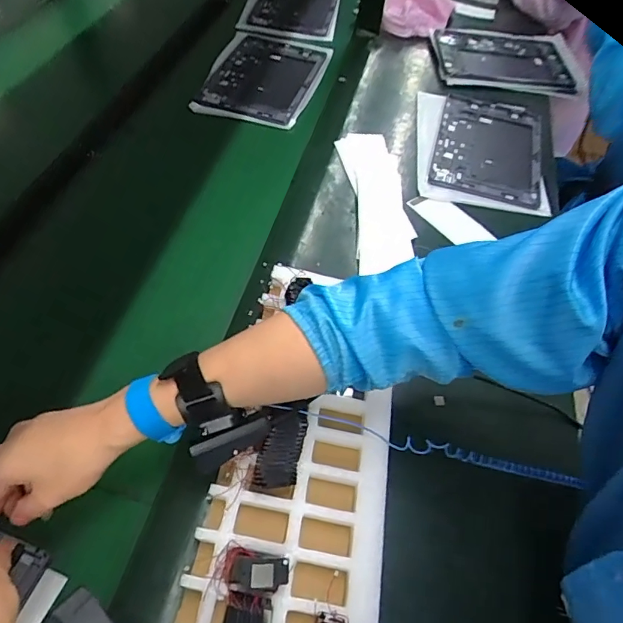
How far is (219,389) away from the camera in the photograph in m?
0.351

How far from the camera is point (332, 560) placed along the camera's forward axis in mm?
375

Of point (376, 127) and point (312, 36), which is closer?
point (376, 127)

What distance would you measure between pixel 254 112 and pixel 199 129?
105mm

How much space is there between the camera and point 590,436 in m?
0.319

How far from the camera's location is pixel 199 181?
87.1 cm

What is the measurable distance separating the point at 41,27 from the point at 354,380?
4.125 feet

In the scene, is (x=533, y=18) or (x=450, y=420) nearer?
(x=450, y=420)

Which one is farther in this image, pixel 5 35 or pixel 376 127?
pixel 5 35

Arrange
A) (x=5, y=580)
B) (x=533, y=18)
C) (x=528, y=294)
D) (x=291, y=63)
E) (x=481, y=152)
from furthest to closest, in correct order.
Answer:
1. (x=533, y=18)
2. (x=291, y=63)
3. (x=481, y=152)
4. (x=5, y=580)
5. (x=528, y=294)

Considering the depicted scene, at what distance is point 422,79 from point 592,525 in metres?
0.753

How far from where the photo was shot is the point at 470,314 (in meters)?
0.298

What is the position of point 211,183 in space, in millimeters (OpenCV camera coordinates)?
(-191, -245, 872)

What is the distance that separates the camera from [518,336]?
11.21 inches

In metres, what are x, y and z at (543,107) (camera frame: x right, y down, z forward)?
(0.407, -0.359, 0.804)

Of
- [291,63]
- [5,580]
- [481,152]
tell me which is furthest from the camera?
[291,63]

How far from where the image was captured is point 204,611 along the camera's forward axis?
1.130 ft

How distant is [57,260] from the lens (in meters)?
0.931

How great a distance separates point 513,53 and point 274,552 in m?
0.963

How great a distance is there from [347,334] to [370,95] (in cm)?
59.1

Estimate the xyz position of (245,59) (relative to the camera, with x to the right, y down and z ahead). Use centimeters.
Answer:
(-12.1, -46.5, 84.3)

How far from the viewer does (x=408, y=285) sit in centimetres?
32.9

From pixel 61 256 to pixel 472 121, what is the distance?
824 millimetres
